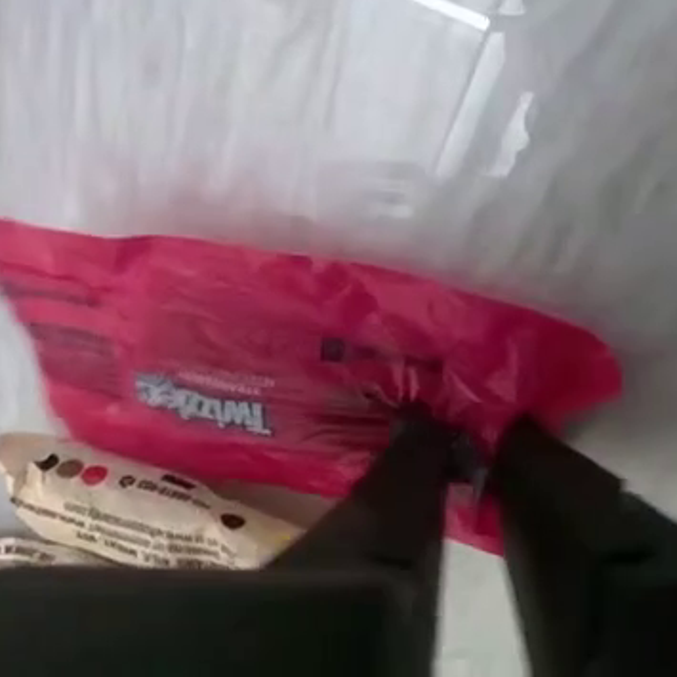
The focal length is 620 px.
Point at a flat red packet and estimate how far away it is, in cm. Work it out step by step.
Position in the image: (241, 372)
Opposite edges: (28, 335), (574, 415)
Apparent size = sqrt((574 - 28)^2 + (415 - 335)^2) = 552 px
Actual size ≈ 8.6 cm
Distance = focal length * actual size / apparent size = 620 * 8.6 / 552 = 9.7 cm
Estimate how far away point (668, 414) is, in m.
0.09
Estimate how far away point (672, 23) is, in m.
0.07
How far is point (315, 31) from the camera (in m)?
0.08
